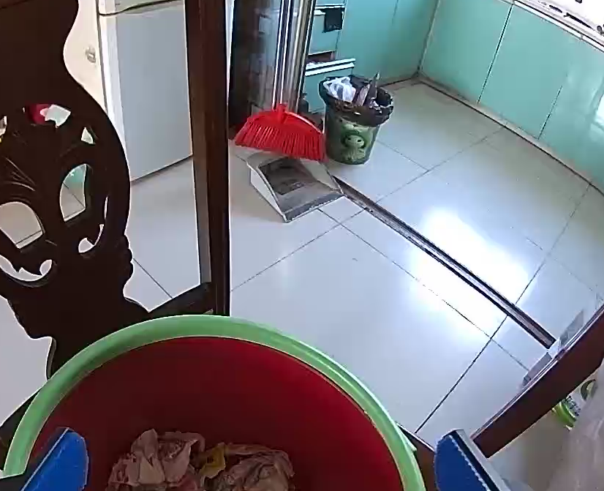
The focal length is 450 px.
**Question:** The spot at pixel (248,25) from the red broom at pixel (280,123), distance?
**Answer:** 1.3 feet

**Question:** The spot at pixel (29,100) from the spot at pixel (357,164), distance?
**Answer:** 5.0 feet

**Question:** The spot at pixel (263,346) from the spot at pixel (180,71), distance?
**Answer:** 4.2 feet

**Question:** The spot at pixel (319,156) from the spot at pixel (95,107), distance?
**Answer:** 4.1 feet

